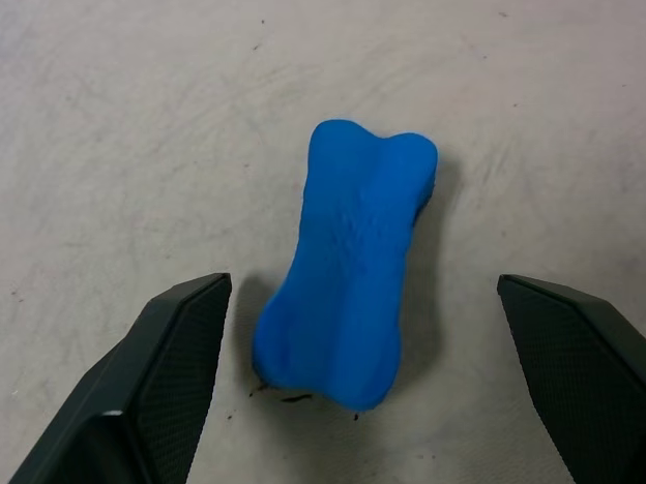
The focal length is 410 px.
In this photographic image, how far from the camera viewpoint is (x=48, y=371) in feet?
0.350

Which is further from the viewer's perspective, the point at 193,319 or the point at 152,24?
the point at 152,24

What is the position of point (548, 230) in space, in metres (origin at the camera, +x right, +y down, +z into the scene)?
(0.062, -0.003, 0.112)

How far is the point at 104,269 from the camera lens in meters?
0.117

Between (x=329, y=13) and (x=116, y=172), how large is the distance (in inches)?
3.66

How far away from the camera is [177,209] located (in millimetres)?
123

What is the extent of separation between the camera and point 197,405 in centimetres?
7.5

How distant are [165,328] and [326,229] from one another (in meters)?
0.045

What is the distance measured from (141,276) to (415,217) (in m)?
0.078

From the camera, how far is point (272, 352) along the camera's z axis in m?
0.089

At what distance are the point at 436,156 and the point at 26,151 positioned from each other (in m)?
0.134

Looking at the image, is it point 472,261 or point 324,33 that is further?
point 324,33

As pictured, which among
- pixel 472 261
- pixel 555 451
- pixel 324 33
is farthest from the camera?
pixel 324 33

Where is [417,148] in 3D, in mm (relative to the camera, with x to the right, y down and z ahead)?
(24, -24, 106)

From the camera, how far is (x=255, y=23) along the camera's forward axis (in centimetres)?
14.9

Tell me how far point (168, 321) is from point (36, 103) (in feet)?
0.410

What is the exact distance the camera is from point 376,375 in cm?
8.3

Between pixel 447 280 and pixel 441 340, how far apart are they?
16 mm

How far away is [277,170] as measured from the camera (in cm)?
12.6

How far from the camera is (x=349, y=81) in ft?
0.451

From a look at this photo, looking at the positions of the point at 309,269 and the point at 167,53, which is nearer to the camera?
the point at 309,269

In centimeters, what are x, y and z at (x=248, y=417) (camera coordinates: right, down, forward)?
(-1.7, 4.1, 9.5)

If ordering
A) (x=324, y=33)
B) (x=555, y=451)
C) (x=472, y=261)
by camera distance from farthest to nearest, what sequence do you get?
(x=324, y=33)
(x=472, y=261)
(x=555, y=451)
